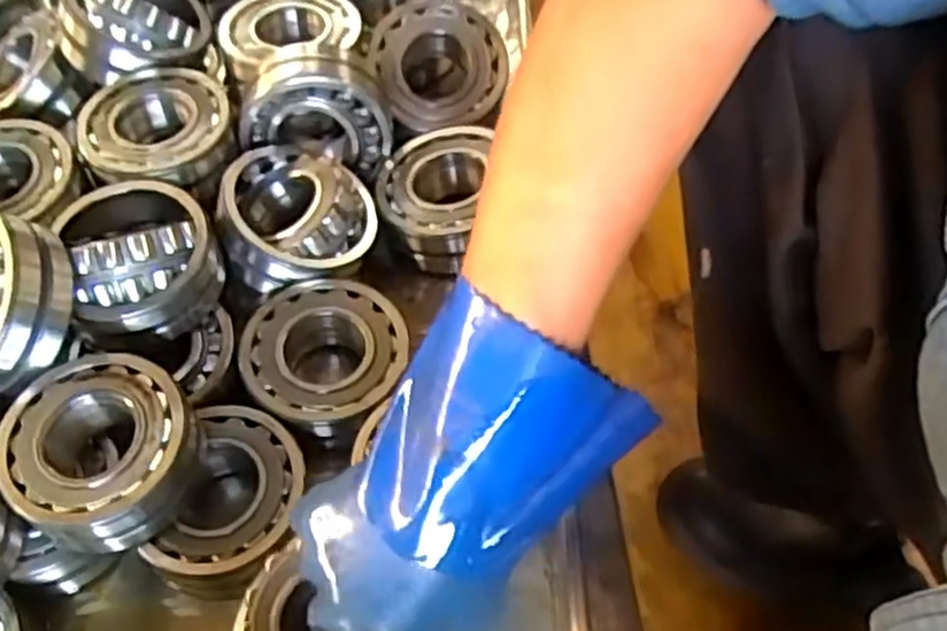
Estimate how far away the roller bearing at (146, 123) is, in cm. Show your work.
Endpoints: (75, 131), (234, 131)
Physical size ≈ 12.2 cm
Size in pixels = 234 − 75 = 159 px
Focal length ≈ 820 px
Depth = focal length × physical size / size in pixels = 820 × 12.2 / 159 = 62.9 cm
